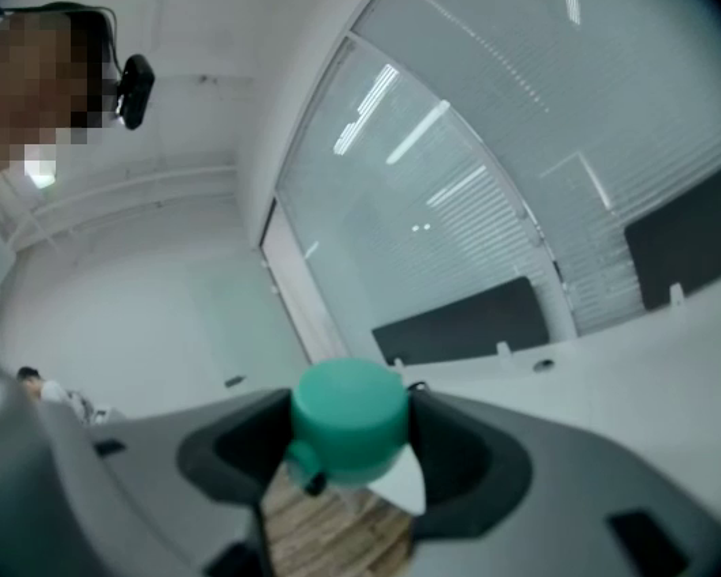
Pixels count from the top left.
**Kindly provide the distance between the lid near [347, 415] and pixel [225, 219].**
Roughly 3.06 metres.

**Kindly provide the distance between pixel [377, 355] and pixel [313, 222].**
Roughly 0.97 metres.

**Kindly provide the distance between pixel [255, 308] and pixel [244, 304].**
Roughly 0.13 metres.

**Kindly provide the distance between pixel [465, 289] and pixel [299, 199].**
Roughly 1.24 metres.

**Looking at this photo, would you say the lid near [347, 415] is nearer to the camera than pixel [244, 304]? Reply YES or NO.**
YES.

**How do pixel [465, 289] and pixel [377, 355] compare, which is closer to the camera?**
Pixel [465, 289].

